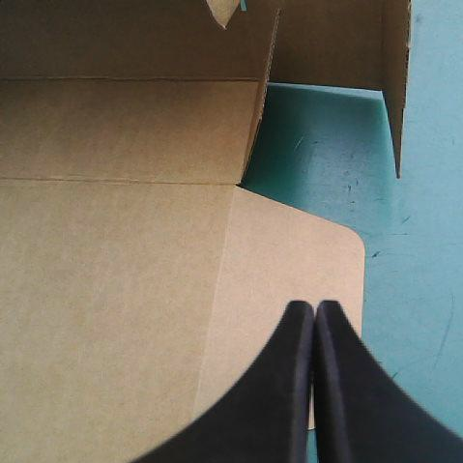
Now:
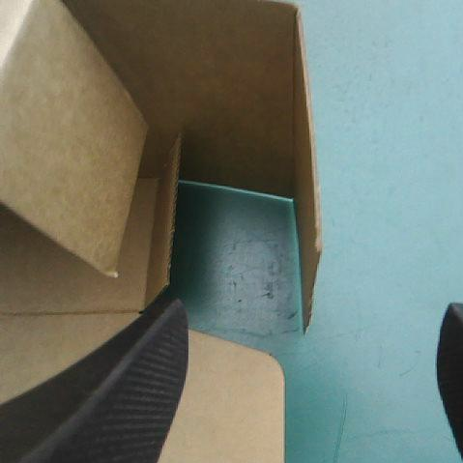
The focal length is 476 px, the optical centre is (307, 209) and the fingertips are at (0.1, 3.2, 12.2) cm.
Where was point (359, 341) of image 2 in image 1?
out of view
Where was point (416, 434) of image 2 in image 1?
out of view
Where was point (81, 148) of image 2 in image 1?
out of view
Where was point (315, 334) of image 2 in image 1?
[423, 240]
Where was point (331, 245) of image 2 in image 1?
[448, 162]
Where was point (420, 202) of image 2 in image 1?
out of view
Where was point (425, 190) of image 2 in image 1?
out of view
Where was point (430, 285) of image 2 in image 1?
out of view
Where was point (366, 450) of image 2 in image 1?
out of view
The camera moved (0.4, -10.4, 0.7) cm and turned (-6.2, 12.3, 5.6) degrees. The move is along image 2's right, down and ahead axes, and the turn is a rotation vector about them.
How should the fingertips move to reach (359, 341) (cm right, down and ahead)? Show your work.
In image 1: out of view, so can't triangulate
Depth ≈ 32.5 cm
Right of the camera = (x - centre x) * depth / focal length = (359 - 307) * 32.5 / 476 = 3.6 cm
Down from the camera = (y - centre y) * depth / focal length = (341 - 209) * 32.5 / 476 = 9.0 cm
Offset = (right, down, depth) - fingertips = (3.6, 9.0, 32.5) - (0.1, 3.2, 12.2) = (3.5, 5.8, 20.3) cm
Is that point where the fingertips would close? no
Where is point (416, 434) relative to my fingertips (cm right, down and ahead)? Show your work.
In image 1: out of view, so can't triangulate
Depth ≈ 31.0 cm
Right of the camera ≈ 7.0 cm
Down from the camera ≈ 14.5 cm
Offset = (right, down, depth) - fingertips = (7.0, 14.5, 31.0) - (0.1, 3.2, 12.2) = (6.9, 11.3, 18.8) cm
Is that point where the fingertips would close? no
